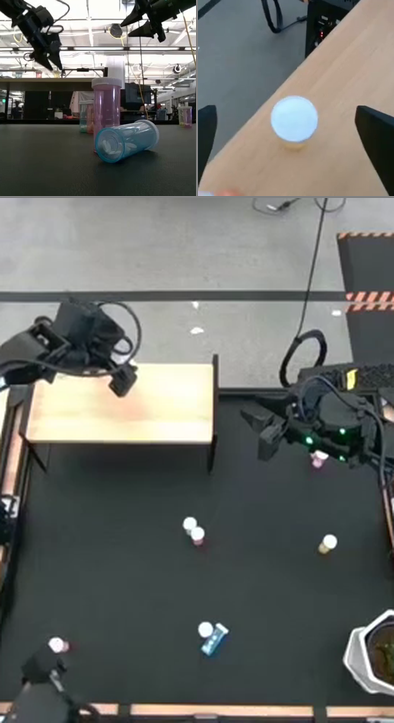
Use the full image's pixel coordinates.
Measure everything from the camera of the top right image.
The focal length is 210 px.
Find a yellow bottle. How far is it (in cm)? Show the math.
Position in the image: (294, 120)
Edge pixels: (277, 136), (311, 102)
Size in the image = √((311 - 277)² + (136 - 102)²) = 48 px
True size ≈ 2.6 cm
Depth = focal length · true size / size in the image = 210 · 2.6 / 48 = 11.4 cm
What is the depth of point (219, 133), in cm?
122.4
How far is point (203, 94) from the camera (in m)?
1.345
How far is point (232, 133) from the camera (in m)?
1.212
